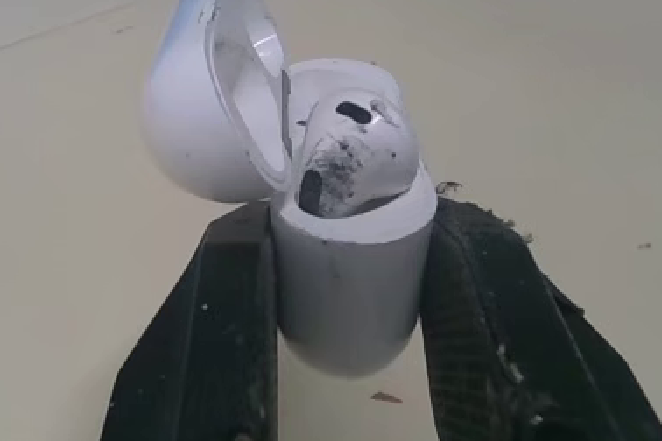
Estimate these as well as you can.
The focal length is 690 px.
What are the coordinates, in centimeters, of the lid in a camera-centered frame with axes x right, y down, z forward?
(-0.8, -0.9, 7.6)
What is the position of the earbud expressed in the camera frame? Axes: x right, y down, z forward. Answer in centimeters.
(0.7, -0.1, 7.6)
